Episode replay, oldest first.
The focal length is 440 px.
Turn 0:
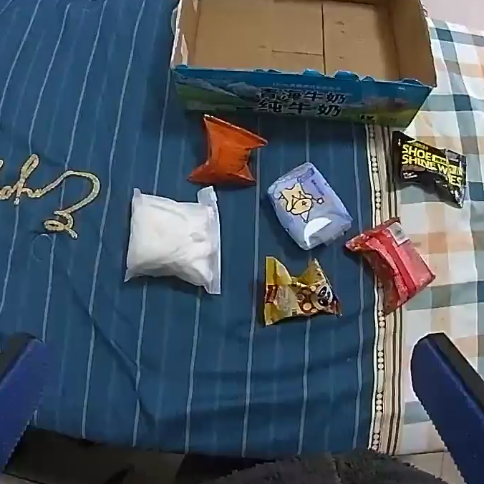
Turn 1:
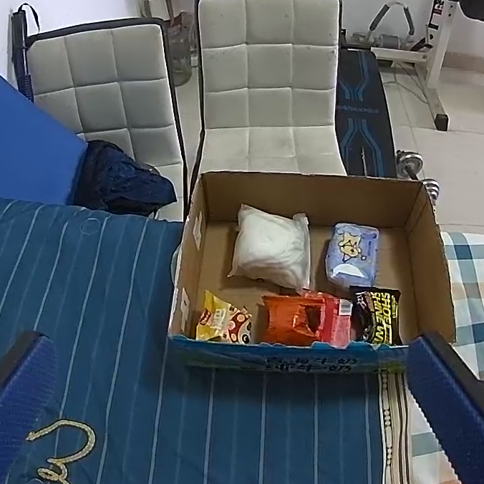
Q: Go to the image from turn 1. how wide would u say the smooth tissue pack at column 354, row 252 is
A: 7.6 cm
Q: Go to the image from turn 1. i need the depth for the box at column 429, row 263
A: 54.3 cm
